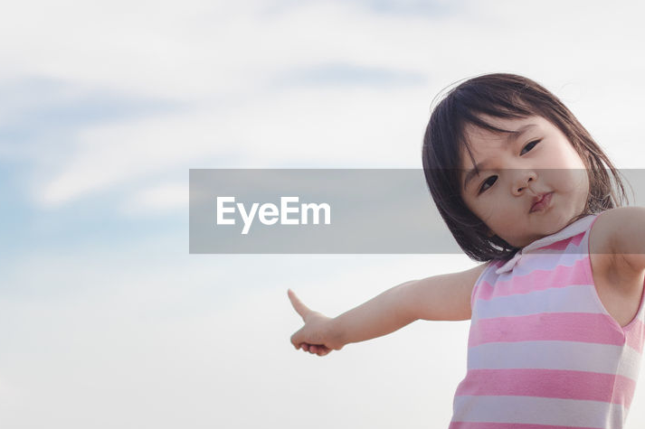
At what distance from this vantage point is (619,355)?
5.13 feet

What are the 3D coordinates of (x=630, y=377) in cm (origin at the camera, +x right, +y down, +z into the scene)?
(45, 24, 160)

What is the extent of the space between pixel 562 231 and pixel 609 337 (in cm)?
19

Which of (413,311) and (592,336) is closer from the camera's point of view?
(592,336)

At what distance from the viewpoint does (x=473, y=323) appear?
1707 mm

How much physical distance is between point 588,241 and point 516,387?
0.78ft

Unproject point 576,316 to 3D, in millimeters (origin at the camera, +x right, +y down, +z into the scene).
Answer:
(364, 146, 1556)

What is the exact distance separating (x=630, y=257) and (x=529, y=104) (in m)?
0.32

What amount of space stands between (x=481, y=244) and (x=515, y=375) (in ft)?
0.97

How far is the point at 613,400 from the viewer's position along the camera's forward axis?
158 cm

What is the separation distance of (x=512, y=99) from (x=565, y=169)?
153 mm

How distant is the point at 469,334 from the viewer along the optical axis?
1.71 m

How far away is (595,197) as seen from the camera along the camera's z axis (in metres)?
1.76

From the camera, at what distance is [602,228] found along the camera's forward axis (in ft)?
5.21

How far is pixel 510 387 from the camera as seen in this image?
62.5 inches

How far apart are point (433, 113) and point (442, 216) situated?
0.57ft

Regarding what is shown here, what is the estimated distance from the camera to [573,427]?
1.55 m

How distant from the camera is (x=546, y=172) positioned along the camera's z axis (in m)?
1.65

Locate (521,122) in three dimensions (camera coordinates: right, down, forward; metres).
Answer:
(0.31, -0.14, 1.69)

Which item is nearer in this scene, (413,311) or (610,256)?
(610,256)
